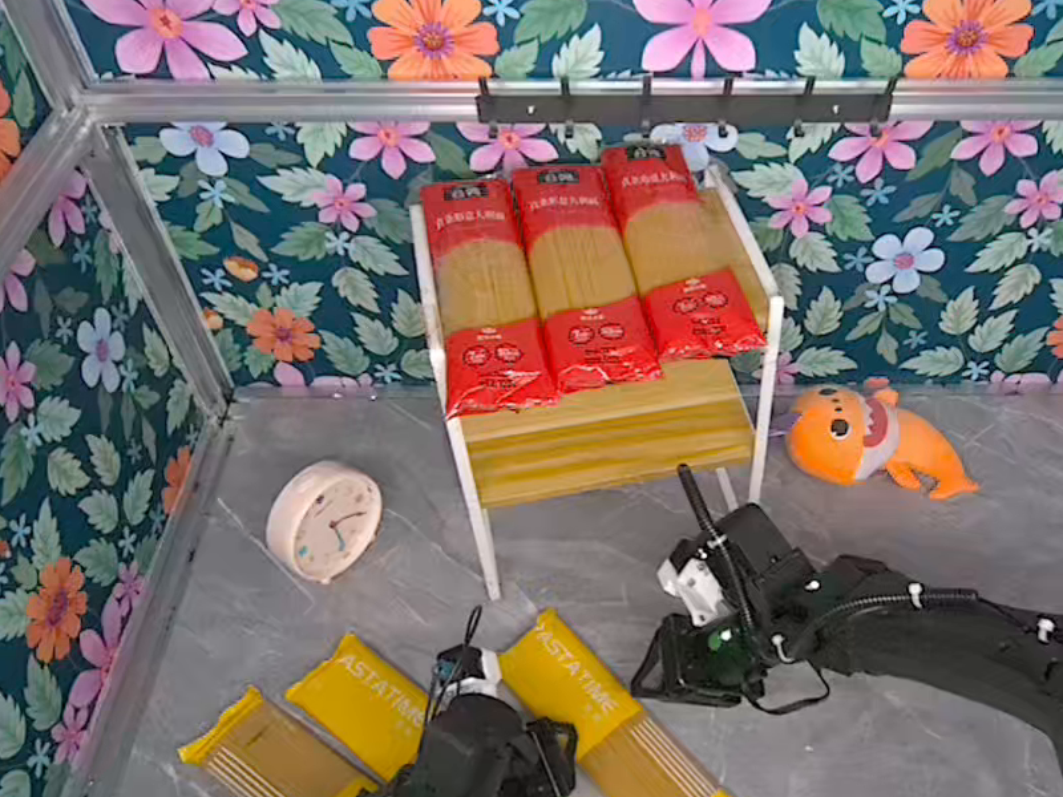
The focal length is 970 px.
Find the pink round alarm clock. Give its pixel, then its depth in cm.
(327, 517), 101.1 cm
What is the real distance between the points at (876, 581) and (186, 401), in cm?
93.6
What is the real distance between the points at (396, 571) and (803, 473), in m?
0.468
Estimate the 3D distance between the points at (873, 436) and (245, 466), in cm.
74.4
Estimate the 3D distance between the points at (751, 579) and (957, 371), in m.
0.637
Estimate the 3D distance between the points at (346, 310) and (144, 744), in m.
0.532
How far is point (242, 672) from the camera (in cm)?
99.6
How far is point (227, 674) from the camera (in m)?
0.998
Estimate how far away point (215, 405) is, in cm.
126.5
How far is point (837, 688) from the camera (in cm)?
97.3
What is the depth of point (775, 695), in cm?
96.9
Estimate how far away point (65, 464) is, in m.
0.977
